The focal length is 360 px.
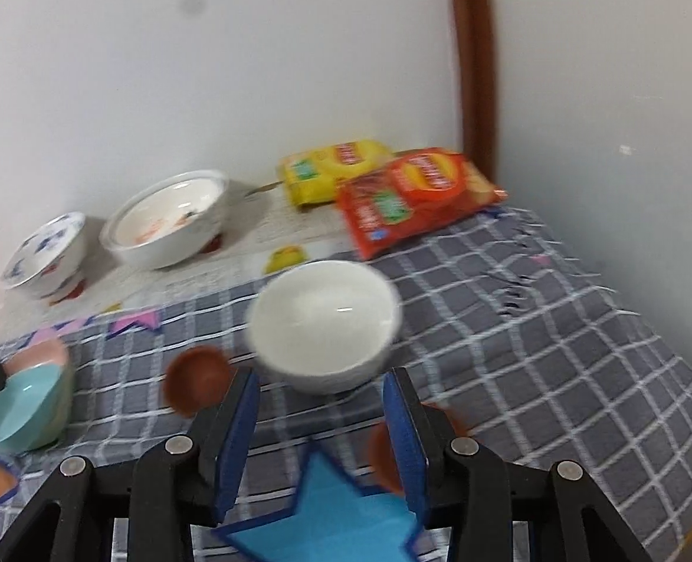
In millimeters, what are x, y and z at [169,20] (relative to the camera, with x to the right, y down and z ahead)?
(-249, -385, 383)

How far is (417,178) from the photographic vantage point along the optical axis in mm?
420

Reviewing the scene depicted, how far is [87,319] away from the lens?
15.26 inches

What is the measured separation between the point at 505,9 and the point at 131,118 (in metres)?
0.613

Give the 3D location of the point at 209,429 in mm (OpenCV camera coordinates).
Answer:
(-33, 36, 79)

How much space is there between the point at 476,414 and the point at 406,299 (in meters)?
0.137

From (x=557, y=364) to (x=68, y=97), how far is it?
72.5 centimetres

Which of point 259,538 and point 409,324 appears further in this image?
point 409,324

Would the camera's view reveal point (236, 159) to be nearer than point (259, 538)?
No

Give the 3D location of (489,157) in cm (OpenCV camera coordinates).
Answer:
(27.5, -23.4, 62.6)

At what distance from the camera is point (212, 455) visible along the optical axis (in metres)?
0.068

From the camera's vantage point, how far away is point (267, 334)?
0.300 m

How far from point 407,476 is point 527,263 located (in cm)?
34.0

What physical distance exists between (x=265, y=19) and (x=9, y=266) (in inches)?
22.81

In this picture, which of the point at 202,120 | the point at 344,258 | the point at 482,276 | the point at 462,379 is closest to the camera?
the point at 462,379

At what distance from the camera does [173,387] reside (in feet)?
0.956

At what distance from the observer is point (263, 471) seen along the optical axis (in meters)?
0.250

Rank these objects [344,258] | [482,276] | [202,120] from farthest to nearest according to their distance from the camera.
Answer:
[202,120]
[344,258]
[482,276]

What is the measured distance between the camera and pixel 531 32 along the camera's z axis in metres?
0.389

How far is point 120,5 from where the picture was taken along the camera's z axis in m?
0.337

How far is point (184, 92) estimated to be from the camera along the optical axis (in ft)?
1.519

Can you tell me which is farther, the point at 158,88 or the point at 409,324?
the point at 158,88

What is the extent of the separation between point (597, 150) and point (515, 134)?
18.7 centimetres
